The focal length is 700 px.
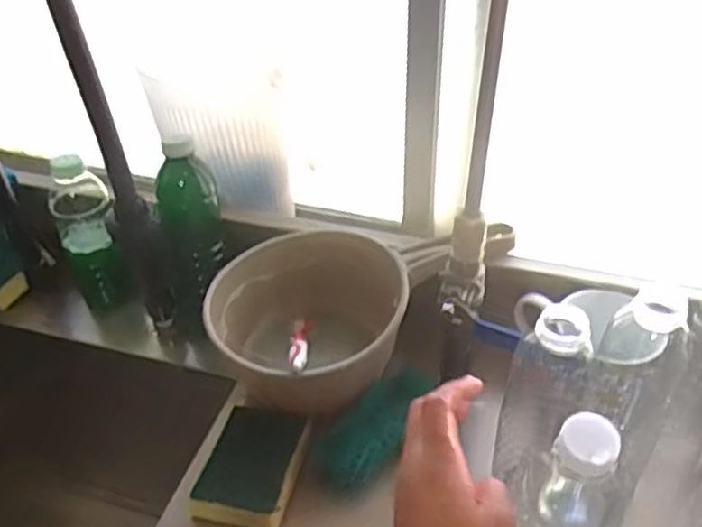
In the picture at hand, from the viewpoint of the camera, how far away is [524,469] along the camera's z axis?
564 mm

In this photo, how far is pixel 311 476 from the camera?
0.58m

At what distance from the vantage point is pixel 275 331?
26.60 inches

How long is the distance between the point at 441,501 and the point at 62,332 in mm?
567

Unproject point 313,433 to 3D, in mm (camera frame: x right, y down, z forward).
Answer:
(-32, 148, 604)

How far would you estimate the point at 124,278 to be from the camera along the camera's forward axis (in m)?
0.72

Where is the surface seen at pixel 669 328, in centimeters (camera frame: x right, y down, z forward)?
(20.9, 4.2, 45.8)

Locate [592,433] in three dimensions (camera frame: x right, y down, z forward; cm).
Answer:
(12.9, 9.1, 37.2)

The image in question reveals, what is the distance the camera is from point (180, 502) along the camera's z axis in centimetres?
56.1

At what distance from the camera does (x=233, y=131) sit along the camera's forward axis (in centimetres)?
69.3

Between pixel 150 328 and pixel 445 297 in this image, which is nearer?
pixel 445 297

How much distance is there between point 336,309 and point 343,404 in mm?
110

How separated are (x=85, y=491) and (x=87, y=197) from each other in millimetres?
451

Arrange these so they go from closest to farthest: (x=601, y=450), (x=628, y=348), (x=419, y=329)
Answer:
(x=601, y=450), (x=628, y=348), (x=419, y=329)

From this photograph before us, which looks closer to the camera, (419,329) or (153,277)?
(419,329)

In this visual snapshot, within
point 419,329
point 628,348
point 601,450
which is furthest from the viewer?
point 419,329

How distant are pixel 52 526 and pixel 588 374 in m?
0.70

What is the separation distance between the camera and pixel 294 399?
60.8 centimetres

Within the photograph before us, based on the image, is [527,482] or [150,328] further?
[150,328]

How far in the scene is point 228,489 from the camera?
54.7 centimetres

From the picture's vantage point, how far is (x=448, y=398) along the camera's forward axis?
412 mm

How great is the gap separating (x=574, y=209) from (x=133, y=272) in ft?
1.43

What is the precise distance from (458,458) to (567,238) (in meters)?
0.33
